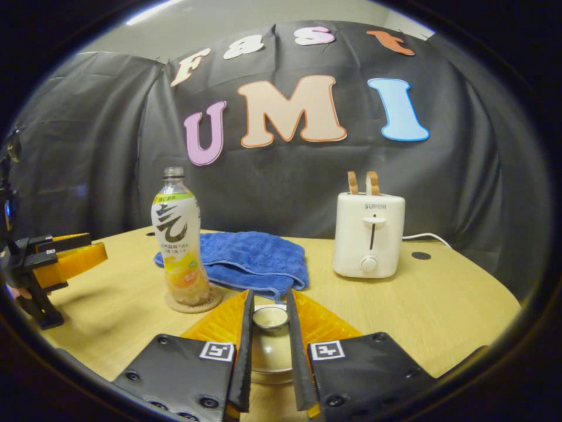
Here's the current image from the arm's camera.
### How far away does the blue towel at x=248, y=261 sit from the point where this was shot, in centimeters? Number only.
35.8

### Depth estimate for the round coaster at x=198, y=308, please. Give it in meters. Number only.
0.227

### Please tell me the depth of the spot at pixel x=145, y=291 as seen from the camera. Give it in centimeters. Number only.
25.0

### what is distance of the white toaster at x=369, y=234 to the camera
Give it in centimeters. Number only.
32.6

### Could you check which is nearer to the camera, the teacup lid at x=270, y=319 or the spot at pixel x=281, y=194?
teacup lid at x=270, y=319

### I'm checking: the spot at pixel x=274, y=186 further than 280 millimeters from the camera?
yes

